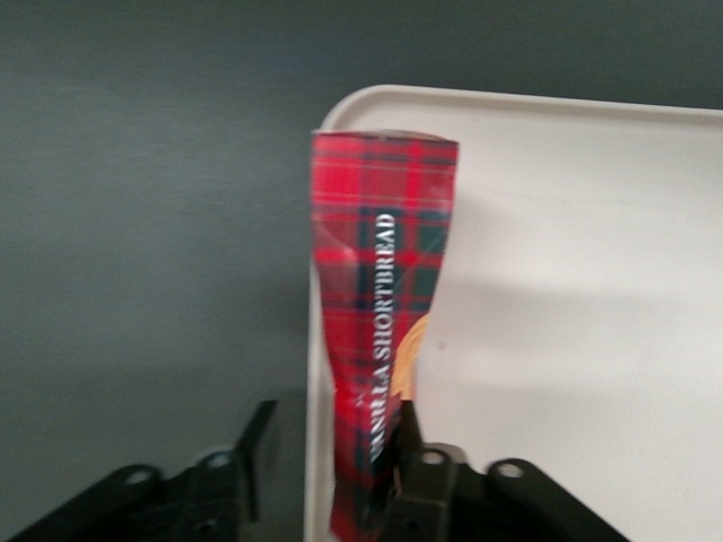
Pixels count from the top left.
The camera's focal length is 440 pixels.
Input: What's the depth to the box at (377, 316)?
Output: Approx. 123 mm.
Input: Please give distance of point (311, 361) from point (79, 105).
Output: Approx. 163 mm.
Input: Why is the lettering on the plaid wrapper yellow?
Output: The lettering on the wrapper is actually white, not yellow.
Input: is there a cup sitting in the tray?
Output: No, there's no cup visible in the tray.
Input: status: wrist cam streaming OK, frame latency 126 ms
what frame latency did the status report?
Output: 126 ms
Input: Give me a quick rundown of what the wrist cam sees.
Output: A red tartan packet labelled as vanilla shortbread lies over the left edge of a white tray on a dark grey surface. Two black gripper fingers reach in from the bottom of the frame, one of them right by the packet.
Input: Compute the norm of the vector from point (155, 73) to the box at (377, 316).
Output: Approx. 167 mm.
